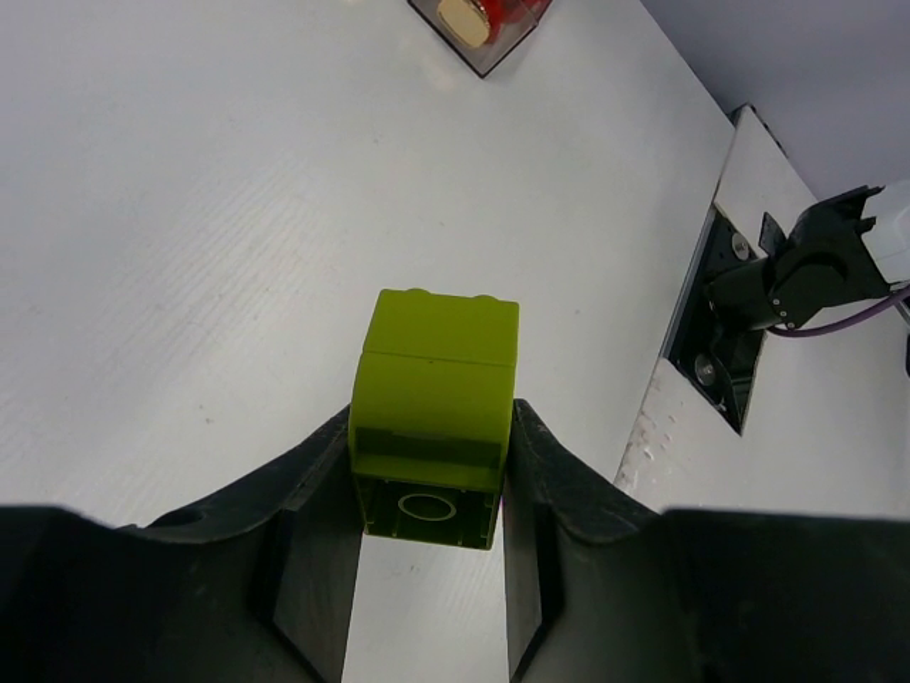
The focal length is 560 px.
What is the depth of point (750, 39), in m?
0.612
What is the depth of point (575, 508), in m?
0.078
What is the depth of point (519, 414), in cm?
13.1
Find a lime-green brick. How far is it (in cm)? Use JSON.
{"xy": [434, 384], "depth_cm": 10.9}
